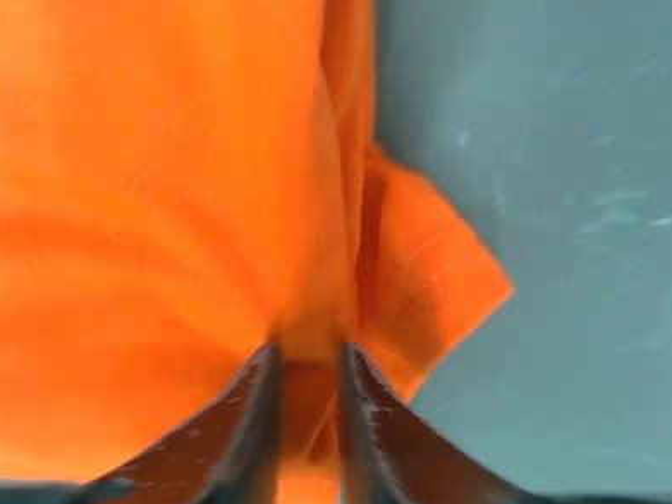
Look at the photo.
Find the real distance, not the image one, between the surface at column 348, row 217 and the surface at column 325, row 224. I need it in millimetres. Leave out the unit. 6
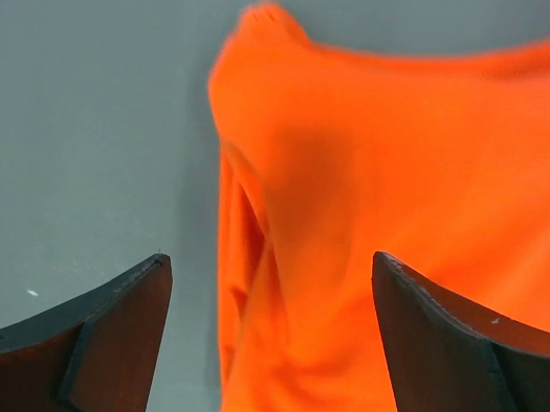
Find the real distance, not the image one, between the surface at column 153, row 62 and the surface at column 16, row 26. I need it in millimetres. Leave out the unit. 80
